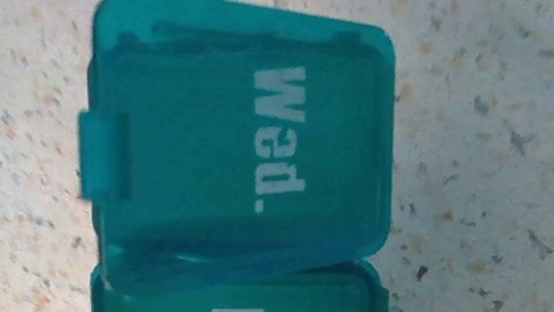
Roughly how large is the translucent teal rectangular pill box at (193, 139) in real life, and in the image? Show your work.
Physical size ≈ 4.1 cm
Opposite edges: (79, 137), (391, 145)
Size in the image = sqrt((391 - 79)^2 + (145 - 137)^2) = 312 px
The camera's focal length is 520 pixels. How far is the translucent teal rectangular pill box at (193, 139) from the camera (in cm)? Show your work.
Depth = focal length * physical size / size in the image = 520 * 4.1 / 312 = 6.8 cm
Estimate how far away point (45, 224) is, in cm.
17.2
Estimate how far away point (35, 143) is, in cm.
17.6
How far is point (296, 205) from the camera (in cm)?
6.8
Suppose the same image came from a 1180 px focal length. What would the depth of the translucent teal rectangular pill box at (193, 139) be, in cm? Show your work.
Depth = focal length * physical size / size in the image = 1180 * 4.1 / 312 = 15.5 cm
